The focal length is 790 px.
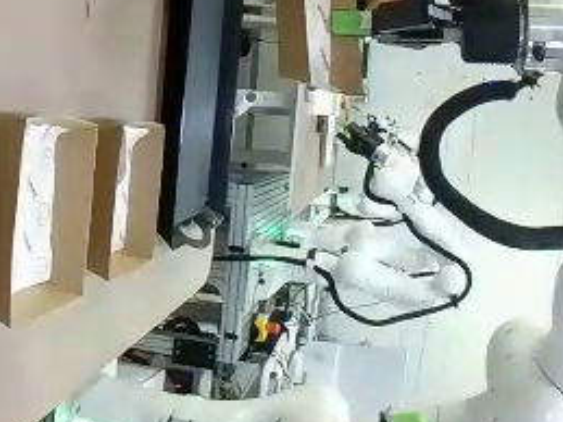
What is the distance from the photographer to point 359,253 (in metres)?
2.610

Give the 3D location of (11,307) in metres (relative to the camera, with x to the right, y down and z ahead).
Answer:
(-0.178, 0.066, 0.499)

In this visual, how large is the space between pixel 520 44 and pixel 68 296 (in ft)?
1.461

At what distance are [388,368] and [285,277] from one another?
21.28 inches

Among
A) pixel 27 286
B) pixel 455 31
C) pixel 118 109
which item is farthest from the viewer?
pixel 118 109

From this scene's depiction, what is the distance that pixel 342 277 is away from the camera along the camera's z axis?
8.464ft

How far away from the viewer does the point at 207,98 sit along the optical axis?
1.060 meters

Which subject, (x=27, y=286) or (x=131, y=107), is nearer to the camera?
(x=27, y=286)

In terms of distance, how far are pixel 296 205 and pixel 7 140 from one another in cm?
202.7

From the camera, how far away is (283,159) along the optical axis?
2.719 metres

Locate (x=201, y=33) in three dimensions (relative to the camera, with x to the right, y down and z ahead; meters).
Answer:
(-0.100, -0.226, 0.983)

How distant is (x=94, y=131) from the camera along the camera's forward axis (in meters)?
0.625

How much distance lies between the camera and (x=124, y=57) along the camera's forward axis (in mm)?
747

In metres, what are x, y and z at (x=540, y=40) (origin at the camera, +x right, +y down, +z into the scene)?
(0.235, -0.150, 0.670)

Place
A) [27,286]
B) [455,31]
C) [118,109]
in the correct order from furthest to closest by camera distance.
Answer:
[118,109] > [455,31] > [27,286]

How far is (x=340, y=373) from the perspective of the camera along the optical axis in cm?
277.4

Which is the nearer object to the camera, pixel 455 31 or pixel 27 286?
pixel 27 286

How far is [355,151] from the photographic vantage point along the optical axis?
9.570 feet

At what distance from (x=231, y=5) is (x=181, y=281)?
0.399m

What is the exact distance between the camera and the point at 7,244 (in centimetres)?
49.7

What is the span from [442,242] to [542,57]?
2.098m

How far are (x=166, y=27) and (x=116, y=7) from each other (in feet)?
0.550
